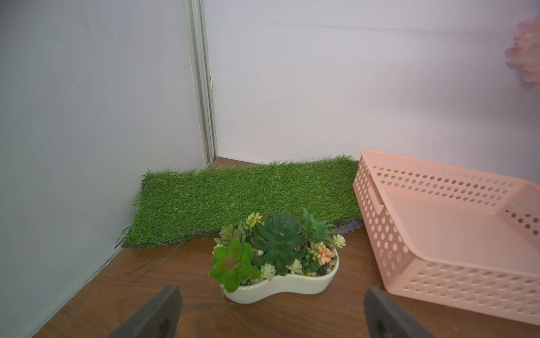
The estimated depth of the white succulent pot at pixel (280, 285) from the camera is 23.9 cm.
The nearer to the camera, of point (314, 109) and the pink perforated basket at pixel (388, 234), is the pink perforated basket at pixel (388, 234).
Between point (175, 11) and point (143, 304), the one that lies farther from the camera is point (175, 11).
In the comparison between point (359, 17) and point (224, 114), the closer to the camera is point (359, 17).
In this image, the depth of point (191, 211) is roughly 33.6 cm.
The z-distance from the camera to point (167, 310) is 8.0 cm.
